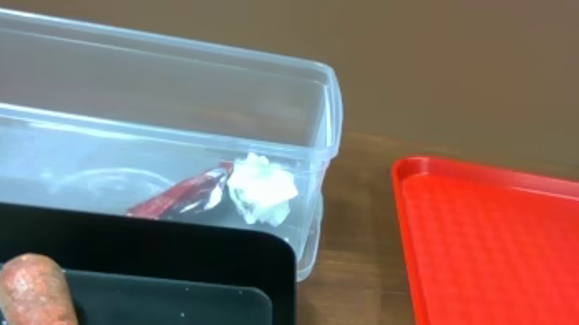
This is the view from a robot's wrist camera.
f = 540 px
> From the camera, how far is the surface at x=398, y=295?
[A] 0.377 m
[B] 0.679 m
A
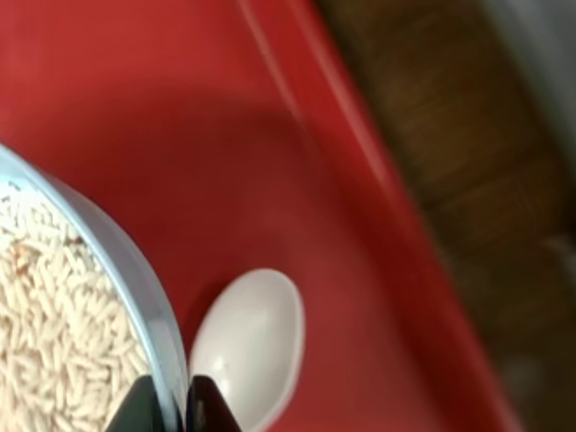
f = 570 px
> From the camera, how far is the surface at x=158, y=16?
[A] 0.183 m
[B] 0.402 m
A
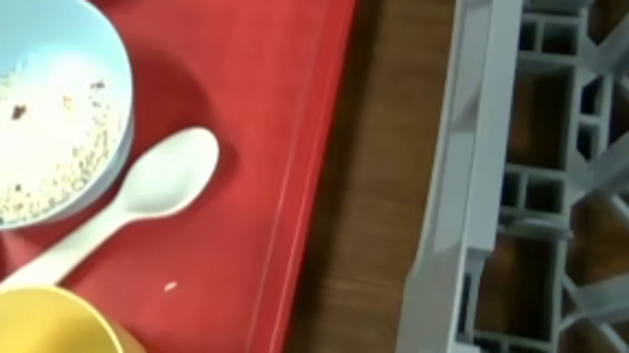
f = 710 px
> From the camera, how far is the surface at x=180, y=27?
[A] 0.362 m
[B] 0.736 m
A
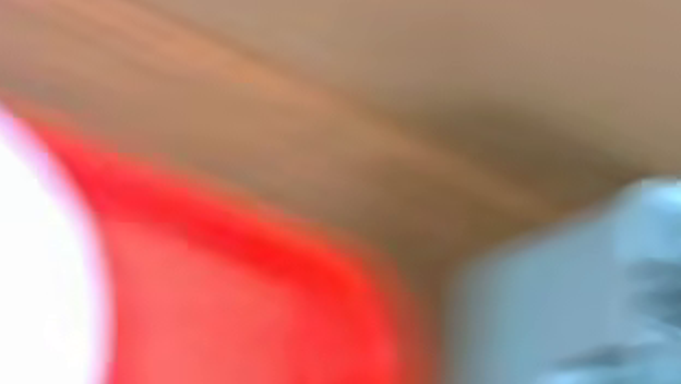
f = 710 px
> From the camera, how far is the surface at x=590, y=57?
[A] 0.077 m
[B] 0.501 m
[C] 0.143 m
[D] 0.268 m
D
